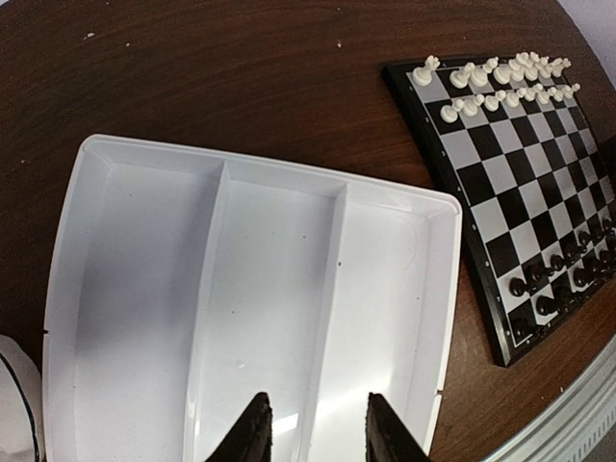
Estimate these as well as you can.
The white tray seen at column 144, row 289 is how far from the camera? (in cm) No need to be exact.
20cm.
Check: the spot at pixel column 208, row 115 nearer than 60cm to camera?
Yes.
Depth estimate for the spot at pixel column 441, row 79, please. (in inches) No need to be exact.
10in.
